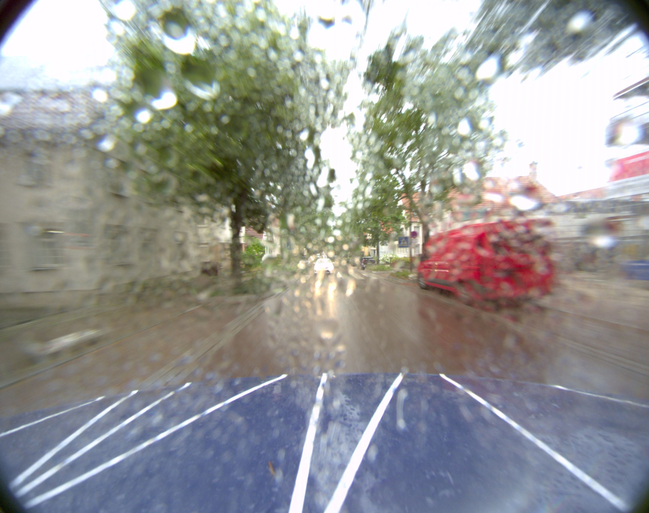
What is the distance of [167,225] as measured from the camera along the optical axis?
1132cm

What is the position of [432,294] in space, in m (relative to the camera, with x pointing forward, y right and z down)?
(10.08, 4.70, 1.55)

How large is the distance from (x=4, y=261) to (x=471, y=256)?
1533 centimetres

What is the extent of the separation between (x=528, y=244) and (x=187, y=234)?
50.1ft

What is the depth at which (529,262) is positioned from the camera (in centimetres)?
587

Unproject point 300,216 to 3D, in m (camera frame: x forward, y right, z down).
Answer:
(40.64, -4.56, -7.66)

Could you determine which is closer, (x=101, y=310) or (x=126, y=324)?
(x=126, y=324)

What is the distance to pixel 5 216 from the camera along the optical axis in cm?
706

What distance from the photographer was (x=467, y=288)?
6.92 m

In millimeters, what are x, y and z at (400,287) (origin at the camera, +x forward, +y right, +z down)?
(12304, 4034, 1543)

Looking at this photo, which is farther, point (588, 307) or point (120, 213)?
point (120, 213)

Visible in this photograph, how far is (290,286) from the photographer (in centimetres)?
1320

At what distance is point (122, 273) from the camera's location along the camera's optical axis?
8592 millimetres

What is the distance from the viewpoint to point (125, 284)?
8743 mm

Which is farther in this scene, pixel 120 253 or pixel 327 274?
pixel 327 274

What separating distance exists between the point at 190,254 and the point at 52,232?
20.5 feet

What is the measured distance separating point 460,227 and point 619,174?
10896 mm

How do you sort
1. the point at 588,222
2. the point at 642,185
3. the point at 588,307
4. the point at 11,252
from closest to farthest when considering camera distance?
the point at 588,307 → the point at 11,252 → the point at 642,185 → the point at 588,222

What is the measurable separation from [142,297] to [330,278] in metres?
13.7

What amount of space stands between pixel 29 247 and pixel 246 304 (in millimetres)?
6960

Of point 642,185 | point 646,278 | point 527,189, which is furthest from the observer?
point 527,189

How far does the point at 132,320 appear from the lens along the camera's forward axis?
6292 mm

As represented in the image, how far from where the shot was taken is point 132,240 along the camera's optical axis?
911 cm
